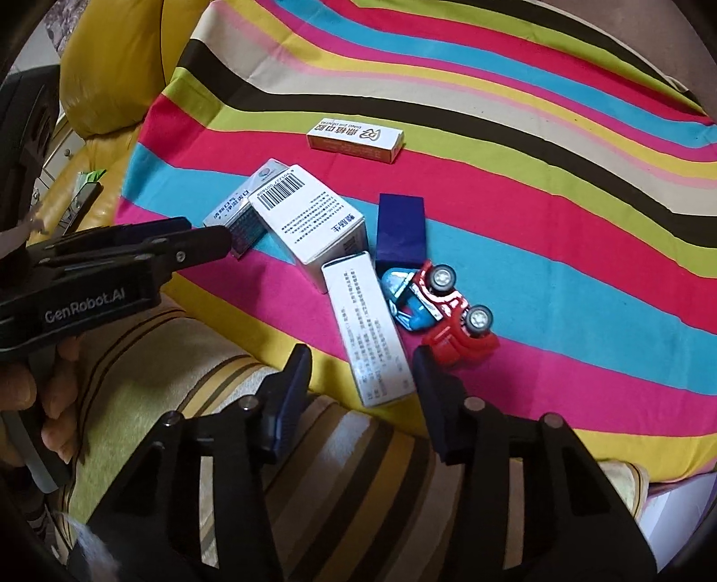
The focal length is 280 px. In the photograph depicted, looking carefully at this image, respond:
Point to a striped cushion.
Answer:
(188, 358)

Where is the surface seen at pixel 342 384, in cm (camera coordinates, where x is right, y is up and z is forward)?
(-1.1, -5.7, 13.9)

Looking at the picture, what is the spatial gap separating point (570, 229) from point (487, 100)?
190mm

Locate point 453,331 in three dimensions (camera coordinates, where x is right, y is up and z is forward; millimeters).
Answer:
(40, -24, 116)

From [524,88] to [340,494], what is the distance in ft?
1.48

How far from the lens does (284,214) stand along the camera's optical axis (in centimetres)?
14.2

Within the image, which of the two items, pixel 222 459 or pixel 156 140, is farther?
pixel 156 140

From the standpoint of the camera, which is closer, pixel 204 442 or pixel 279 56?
pixel 204 442

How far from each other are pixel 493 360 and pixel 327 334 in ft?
0.31

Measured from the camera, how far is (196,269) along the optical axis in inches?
7.23

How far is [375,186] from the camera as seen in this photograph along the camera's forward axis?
0.20 m

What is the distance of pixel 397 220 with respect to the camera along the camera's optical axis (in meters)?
0.15

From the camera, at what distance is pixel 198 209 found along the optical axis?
0.21 metres

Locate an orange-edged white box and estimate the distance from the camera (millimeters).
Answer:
(356, 140), 201 millimeters

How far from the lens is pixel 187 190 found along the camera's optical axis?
9.04 inches

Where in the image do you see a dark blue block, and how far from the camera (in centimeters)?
(401,233), 14.8 centimeters

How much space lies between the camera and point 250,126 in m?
0.26

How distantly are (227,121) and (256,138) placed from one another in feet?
0.25

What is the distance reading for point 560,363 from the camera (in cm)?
12.7

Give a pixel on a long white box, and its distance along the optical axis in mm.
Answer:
(368,329), 117 mm

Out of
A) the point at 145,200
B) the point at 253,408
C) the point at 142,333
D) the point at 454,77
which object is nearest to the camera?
the point at 253,408
